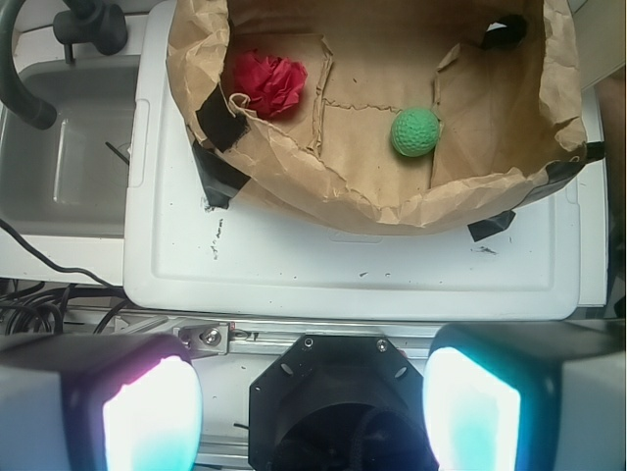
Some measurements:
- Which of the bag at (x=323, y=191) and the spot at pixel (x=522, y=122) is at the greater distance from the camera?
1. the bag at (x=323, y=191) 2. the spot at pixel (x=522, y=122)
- 2
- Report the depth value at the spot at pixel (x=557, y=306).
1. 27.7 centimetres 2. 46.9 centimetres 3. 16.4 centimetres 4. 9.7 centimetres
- 1
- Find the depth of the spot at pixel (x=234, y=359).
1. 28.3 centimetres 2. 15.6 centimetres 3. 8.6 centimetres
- 1
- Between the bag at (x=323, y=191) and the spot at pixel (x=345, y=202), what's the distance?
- 1.2 centimetres
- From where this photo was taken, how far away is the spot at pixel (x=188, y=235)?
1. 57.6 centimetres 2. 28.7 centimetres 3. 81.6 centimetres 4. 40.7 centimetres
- 2
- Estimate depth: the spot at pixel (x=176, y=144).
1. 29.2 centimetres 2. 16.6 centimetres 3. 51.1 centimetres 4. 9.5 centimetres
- 1
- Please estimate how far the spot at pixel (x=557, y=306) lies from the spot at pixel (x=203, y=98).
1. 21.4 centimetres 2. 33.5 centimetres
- 2
